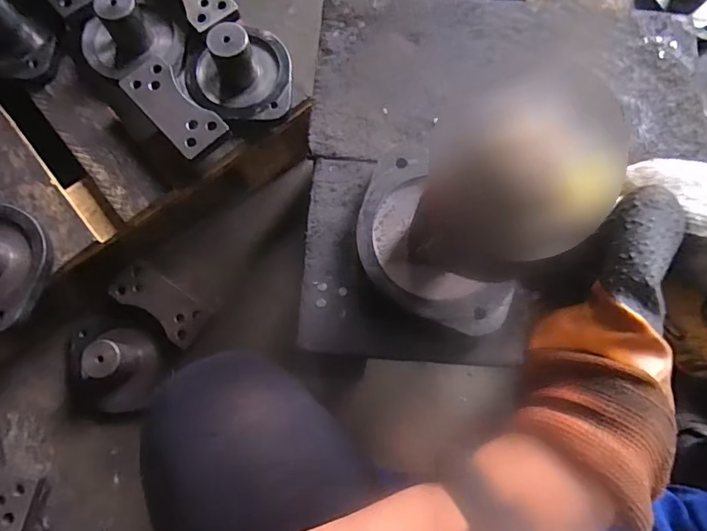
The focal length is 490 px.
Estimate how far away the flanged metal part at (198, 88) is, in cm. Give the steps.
Edge pixels: (152, 121), (287, 50)
Actual span ≈ 19.4 cm
Span in the image = √((287 - 152)² + (121 - 50)²) = 153 px
Depth = focal length · actual span / span in the image = 490 · 19.4 / 153 = 62.1 cm
